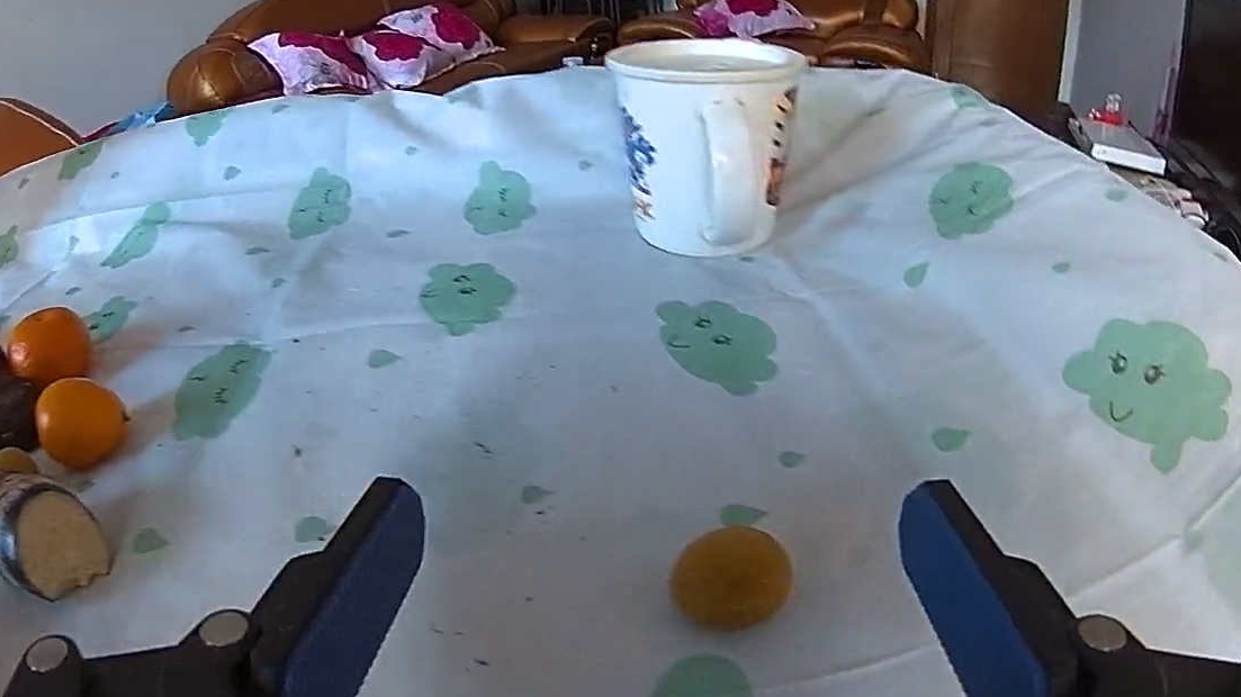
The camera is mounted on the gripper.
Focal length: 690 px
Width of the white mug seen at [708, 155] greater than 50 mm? Yes
